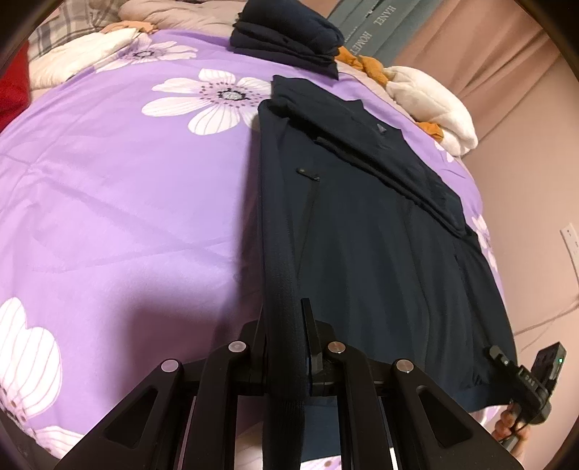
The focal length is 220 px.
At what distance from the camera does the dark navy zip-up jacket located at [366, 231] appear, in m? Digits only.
0.244
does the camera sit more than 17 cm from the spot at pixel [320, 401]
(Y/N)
N
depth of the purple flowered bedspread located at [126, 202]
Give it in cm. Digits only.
14.8
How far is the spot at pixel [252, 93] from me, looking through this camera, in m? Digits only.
0.321
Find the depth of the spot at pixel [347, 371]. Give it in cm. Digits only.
6.4
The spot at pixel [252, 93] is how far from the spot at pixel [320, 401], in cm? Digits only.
43.3
